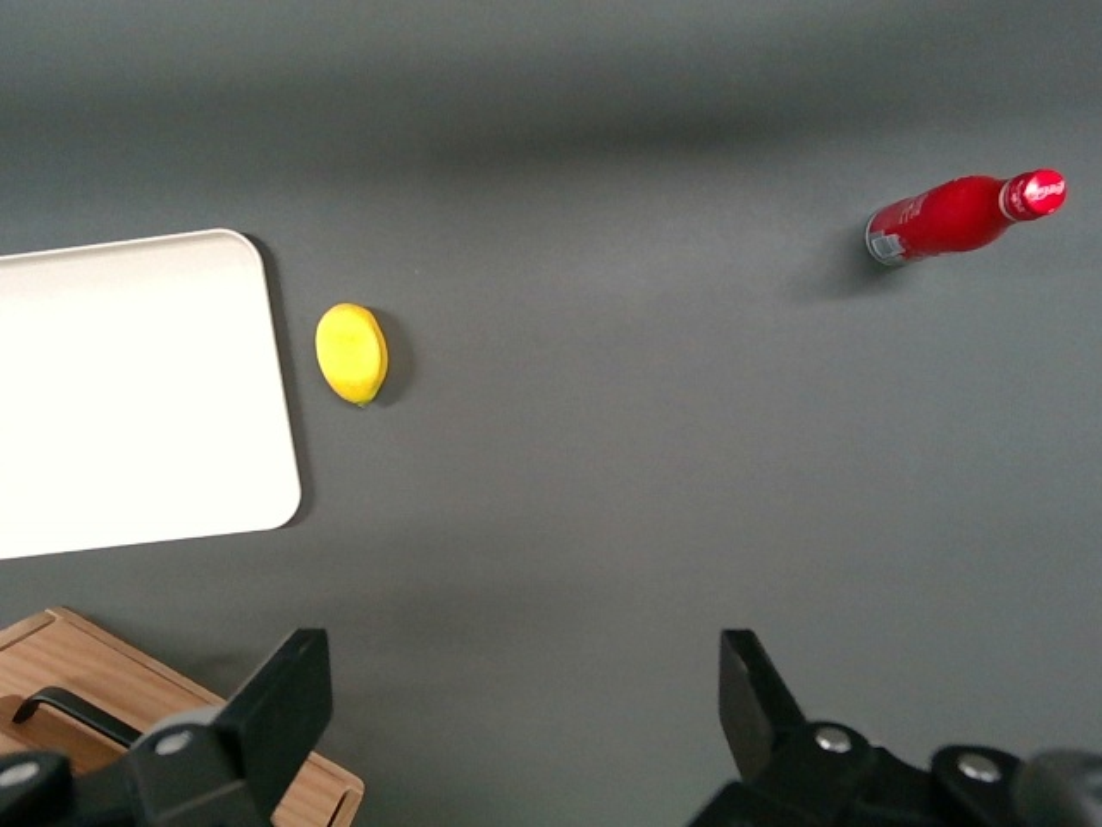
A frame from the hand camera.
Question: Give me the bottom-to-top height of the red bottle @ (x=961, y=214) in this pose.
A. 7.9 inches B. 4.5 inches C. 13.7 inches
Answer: A. 7.9 inches

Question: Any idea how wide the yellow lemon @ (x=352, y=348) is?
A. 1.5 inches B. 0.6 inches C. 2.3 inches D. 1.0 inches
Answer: C. 2.3 inches

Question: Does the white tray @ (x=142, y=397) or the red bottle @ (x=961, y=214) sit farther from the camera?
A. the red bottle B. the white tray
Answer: B. the white tray

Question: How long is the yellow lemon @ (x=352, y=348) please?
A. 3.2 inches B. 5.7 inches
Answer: A. 3.2 inches

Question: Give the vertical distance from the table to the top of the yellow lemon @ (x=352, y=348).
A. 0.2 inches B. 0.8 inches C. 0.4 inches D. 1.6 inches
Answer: D. 1.6 inches

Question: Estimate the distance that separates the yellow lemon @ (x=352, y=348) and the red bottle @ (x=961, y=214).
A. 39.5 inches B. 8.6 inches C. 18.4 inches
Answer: C. 18.4 inches

